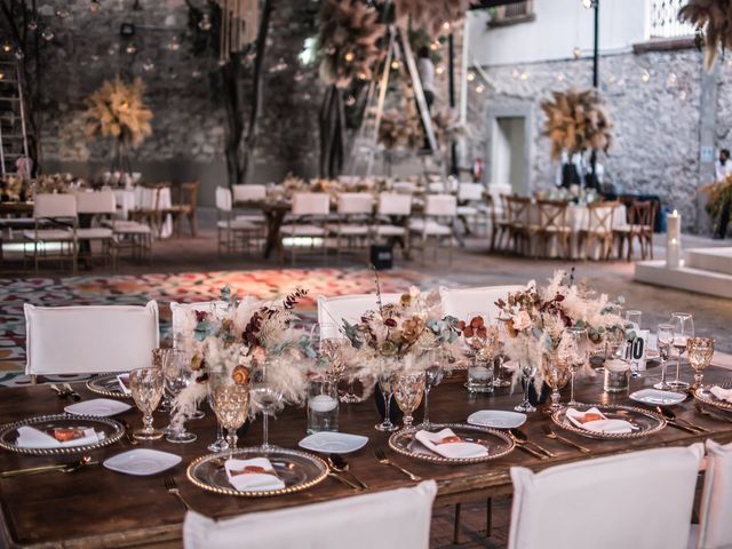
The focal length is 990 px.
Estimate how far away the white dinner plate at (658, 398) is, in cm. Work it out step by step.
Edges: (629, 394), (685, 400)
True size ~ 17.8 cm
Size in pixels = sqrt((685 - 629)**2 + (400 - 394)**2) = 56 px
Distance from the camera = focal length * true size / size in pixels = 990 * 17.8 / 56 = 314.7 cm
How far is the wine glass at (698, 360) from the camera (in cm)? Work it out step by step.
Edges: (696, 336), (696, 389)
True size ~ 17.9 cm
Size in pixels = 389 - 336 = 53 px
Distance from the camera = focal length * true size / size in pixels = 990 * 17.9 / 53 = 334.4 cm
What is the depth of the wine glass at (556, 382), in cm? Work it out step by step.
Edges: (552, 355), (554, 410)
True size ~ 17.0 cm
Size in pixels = sqrt((554 - 552)**2 + (410 - 355)**2) = 55 px
Distance from the camera = focal length * true size / size in pixels = 990 * 17.0 / 55 = 306.0 cm
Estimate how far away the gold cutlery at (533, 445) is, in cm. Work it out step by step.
Edges: (510, 429), (550, 458)
True size ~ 13.3 cm
Size in pixels = sqrt((550 - 510)**2 + (458 - 429)**2) = 49 px
Distance from the camera = focal length * true size / size in pixels = 990 * 13.3 / 49 = 268.7 cm
